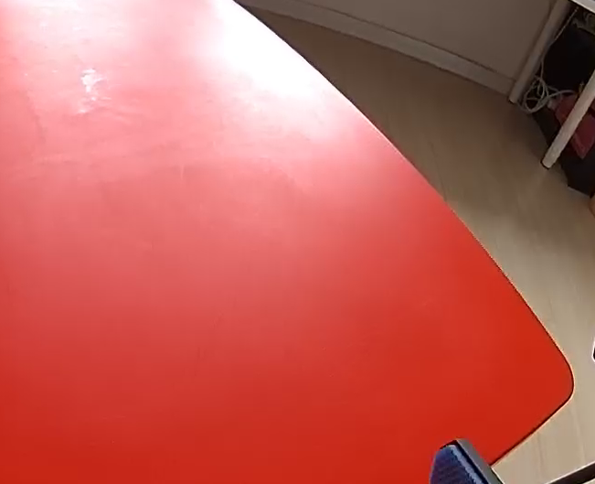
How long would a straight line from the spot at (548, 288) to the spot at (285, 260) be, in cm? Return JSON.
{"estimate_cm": 116.4}

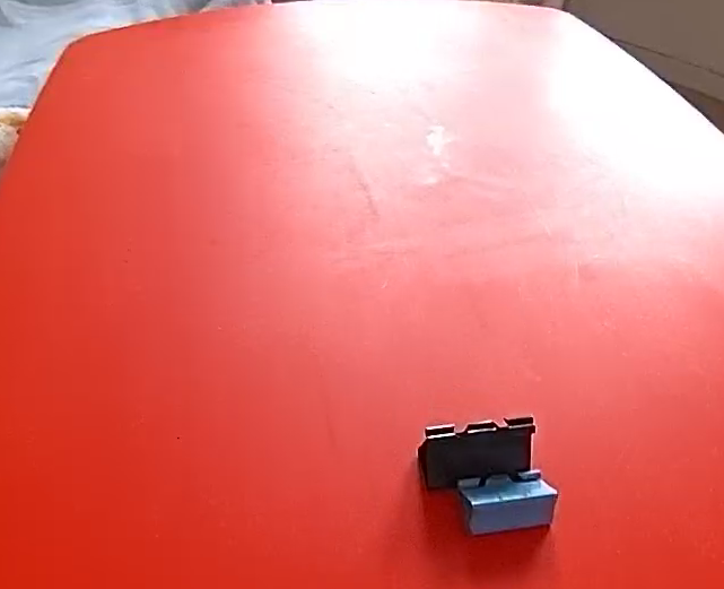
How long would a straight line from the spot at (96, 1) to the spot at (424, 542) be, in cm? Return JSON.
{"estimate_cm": 88.1}

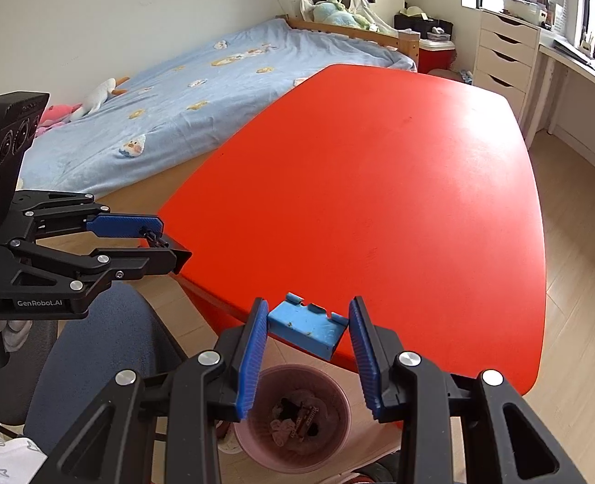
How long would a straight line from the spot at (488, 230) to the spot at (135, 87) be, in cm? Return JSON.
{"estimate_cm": 167.0}

